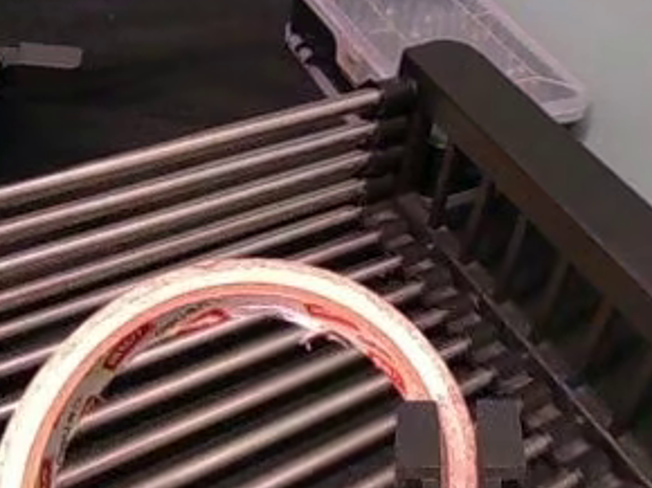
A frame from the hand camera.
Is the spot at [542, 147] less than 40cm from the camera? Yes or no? Yes.
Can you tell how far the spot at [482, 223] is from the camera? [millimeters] 347mm.
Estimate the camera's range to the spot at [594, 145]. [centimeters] 43.0cm.
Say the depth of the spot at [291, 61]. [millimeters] 491mm.
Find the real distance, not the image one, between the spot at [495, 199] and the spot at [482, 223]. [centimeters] 1.6cm.
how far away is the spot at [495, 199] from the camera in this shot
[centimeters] 33.5cm.
